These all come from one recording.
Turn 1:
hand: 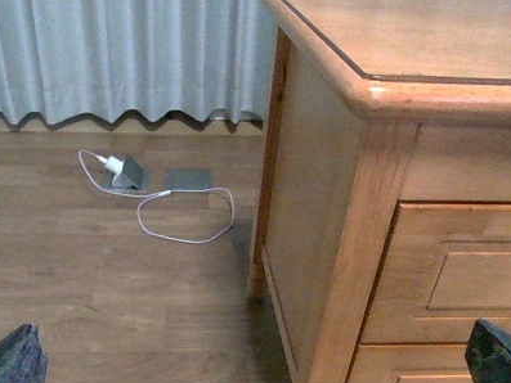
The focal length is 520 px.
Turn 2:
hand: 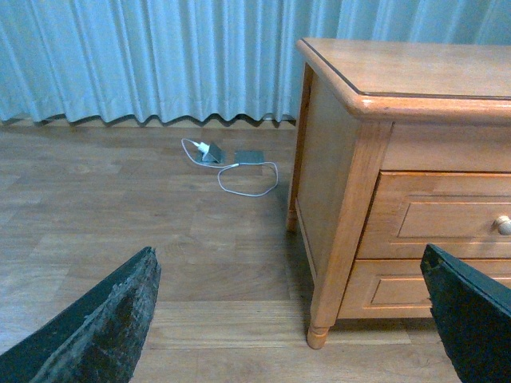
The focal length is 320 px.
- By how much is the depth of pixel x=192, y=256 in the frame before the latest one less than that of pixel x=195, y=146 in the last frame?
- 36.4 cm.
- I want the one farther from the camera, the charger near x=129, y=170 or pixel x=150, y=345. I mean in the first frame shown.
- The charger near x=129, y=170.
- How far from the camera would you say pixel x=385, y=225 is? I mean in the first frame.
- 41.2 cm.
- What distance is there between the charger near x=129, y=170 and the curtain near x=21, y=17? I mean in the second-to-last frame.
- 53.4 cm.
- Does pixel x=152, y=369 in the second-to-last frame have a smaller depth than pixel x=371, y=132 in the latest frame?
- No.
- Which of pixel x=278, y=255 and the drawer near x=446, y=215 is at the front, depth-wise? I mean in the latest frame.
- The drawer near x=446, y=215.
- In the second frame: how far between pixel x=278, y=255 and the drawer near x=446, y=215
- 49.8 cm.
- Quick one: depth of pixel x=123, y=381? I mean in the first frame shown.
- 74.4 cm.
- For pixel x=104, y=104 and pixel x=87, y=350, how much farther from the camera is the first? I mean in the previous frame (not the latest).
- 76.9 cm.
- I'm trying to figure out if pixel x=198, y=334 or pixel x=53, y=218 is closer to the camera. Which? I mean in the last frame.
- Pixel x=198, y=334.
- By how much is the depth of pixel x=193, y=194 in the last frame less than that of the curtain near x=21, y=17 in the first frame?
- 29.6 cm.
